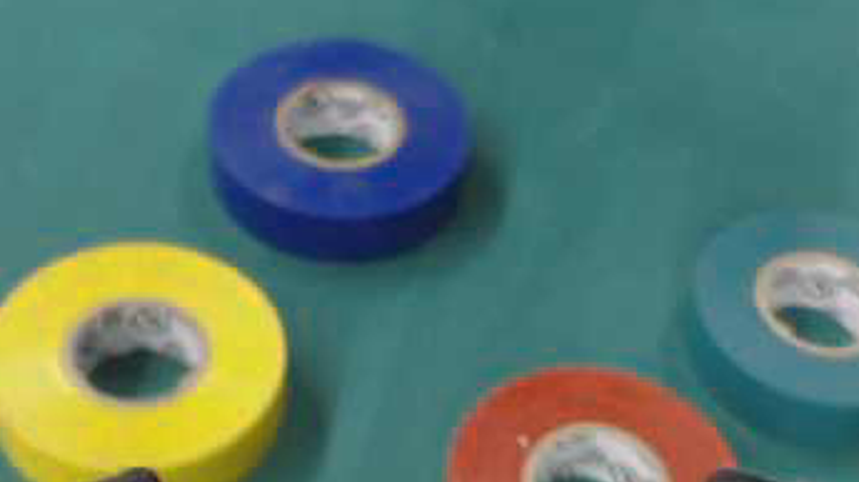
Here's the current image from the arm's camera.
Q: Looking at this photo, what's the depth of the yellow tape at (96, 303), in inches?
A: about 16 in
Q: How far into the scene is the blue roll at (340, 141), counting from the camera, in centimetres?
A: about 47 cm
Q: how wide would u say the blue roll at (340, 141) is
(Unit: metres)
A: about 0.07 m
